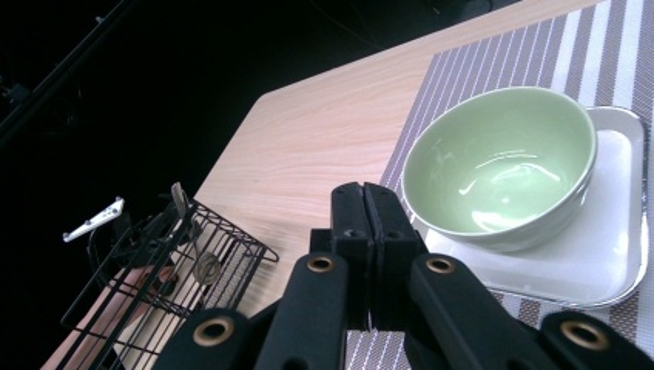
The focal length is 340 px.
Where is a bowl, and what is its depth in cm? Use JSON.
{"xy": [500, 161], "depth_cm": 27.1}
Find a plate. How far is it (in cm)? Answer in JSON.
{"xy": [580, 272], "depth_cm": 21.1}
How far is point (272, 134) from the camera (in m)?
0.660
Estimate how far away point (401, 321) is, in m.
0.080
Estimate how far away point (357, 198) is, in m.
0.105
